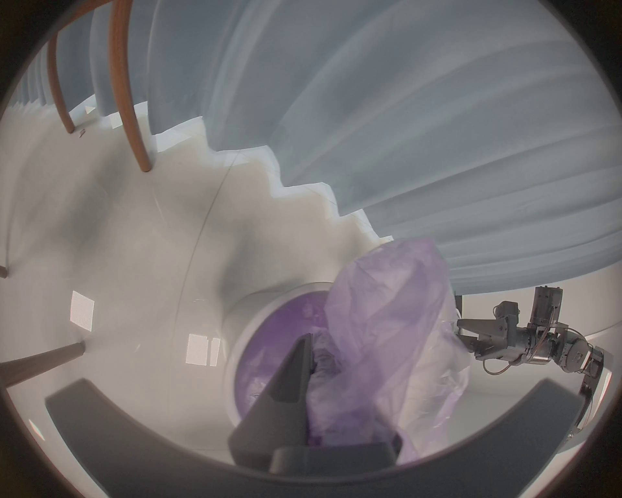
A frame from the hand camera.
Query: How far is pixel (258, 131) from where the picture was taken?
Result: 13 inches, roughly.
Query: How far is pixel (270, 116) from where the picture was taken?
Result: 12 inches, roughly.
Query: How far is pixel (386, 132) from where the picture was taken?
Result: 11 inches, roughly.
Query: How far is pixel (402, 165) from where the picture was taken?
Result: 13 inches, roughly.
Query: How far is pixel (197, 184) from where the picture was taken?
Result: 13 inches, roughly.
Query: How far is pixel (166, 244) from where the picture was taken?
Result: 11 inches, roughly.
